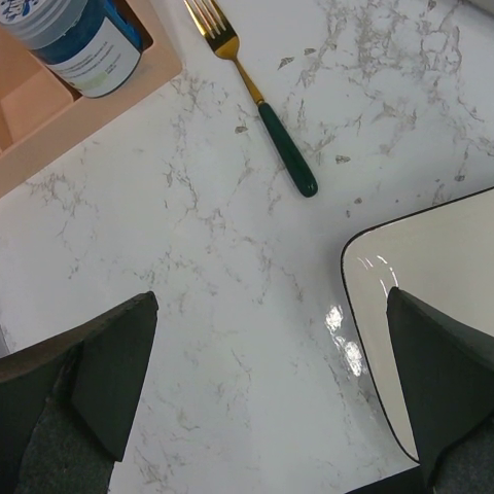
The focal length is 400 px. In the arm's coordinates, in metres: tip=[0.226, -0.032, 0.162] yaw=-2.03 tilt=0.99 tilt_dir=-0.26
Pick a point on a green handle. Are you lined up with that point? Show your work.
Green handle: pixel (296, 167)
Going straight down, the gripper lands at: (333, 289)
Gap right in the picture ≈ -0.023 m
Gap up in the picture ≈ 0.090 m
Picture right, in the arm's axes = (cos(yaw), sin(yaw)) = (cos(-2.03), sin(-2.03)) = (-0.443, -0.896)
Picture up, in the arm's axes = (-sin(yaw), cos(yaw)) = (0.896, -0.443)
Move = gap right * picture right + gap up * picture up = -0.023 * (-0.443, -0.896) + 0.090 * (0.896, -0.443) = (0.091, -0.019) m
Goal = tip + move = (0.226, -0.032) + (0.091, -0.019) = (0.317, -0.051) m
Distance to move = sqrt(0.091^2 + (-0.019)^2) = 0.093 m
Lined up (within 0.02 m)? 0.093 >= 0.02, so no
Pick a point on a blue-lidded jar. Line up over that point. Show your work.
Blue-lidded jar: pixel (81, 38)
Going straight down, the gripper lands at: (333, 289)
Gap right in the picture ≈ -0.146 m
Gap up in the picture ≈ 0.163 m
Picture right, in the arm's axes = (cos(yaw), sin(yaw)) = (cos(-2.03), sin(-2.03)) = (-0.443, -0.896)
Picture up, in the arm's axes = (-sin(yaw), cos(yaw)) = (0.896, -0.443)
Move = gap right * picture right + gap up * picture up = -0.146 * (-0.443, -0.896) + 0.163 * (0.896, -0.443) = (0.211, 0.059) m
Goal = tip + move = (0.226, -0.032) + (0.211, 0.059) = (0.437, 0.027) m
Distance to move = sqrt(0.211^2 + 0.059^2) = 0.219 m
Lined up before moving (within 0.02 m)? 0.219 >= 0.02, so no
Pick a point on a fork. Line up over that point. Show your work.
Fork: pixel (210, 20)
Going straight down, the gripper lands at: (333, 289)
Gap right in the picture ≈ -0.096 m
Gap up in the picture ≈ 0.220 m
Picture right, in the arm's axes = (cos(yaw), sin(yaw)) = (cos(-2.03), sin(-2.03)) = (-0.443, -0.896)
Picture up, in the arm's axes = (-sin(yaw), cos(yaw)) = (0.896, -0.443)
Move = gap right * picture right + gap up * picture up = -0.096 * (-0.443, -0.896) + 0.220 * (0.896, -0.443) = (0.240, -0.011) m
Goal = tip + move = (0.226, -0.032) + (0.240, -0.011) = (0.466, -0.043) m
Distance to move = sqrt(0.240^2 + (-0.011)^2) = 0.240 m
Lined up before moving (within 0.02 m)? 0.240 >= 0.02, so no
